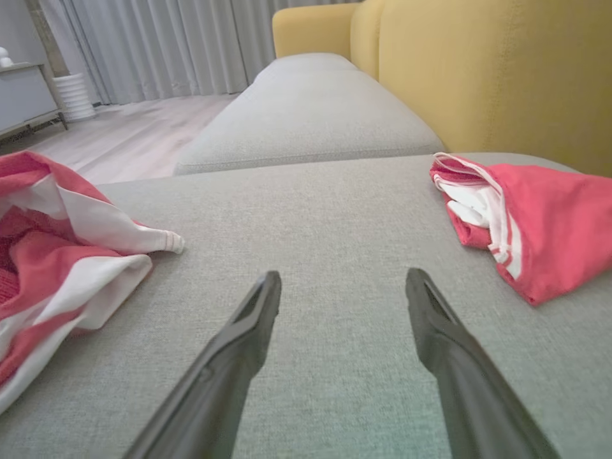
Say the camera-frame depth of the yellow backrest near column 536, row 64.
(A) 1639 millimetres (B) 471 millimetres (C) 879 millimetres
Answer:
B
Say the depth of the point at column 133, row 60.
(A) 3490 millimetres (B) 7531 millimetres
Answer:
A
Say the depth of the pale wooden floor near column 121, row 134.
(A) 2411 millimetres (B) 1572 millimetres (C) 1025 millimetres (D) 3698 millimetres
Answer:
A
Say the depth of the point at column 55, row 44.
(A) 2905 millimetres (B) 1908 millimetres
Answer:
A
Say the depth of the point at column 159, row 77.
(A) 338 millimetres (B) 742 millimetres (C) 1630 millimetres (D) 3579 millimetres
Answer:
D
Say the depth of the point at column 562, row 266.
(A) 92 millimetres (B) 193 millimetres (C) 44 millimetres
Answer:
B
